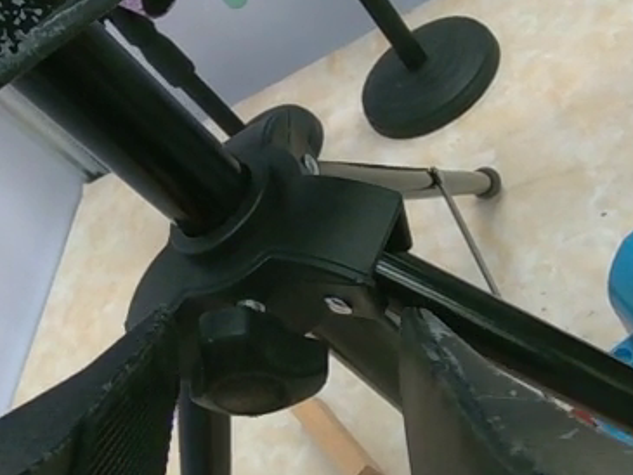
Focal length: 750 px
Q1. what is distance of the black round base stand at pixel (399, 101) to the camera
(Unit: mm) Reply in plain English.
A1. The black round base stand at pixel (399, 101) sits 553 millimeters from the camera.

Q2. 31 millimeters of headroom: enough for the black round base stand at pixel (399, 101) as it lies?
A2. yes

